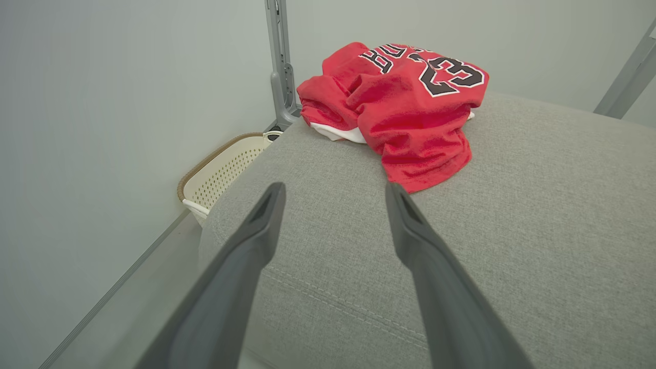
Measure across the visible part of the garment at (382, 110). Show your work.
Physical size ≈ 23.9 cm
Endpoints: (300, 85), (464, 135)
Apparent size = √((464 − 300)² + (135 − 85)²) = 171 px
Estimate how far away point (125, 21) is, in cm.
38.8
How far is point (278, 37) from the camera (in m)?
0.845
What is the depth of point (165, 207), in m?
0.556
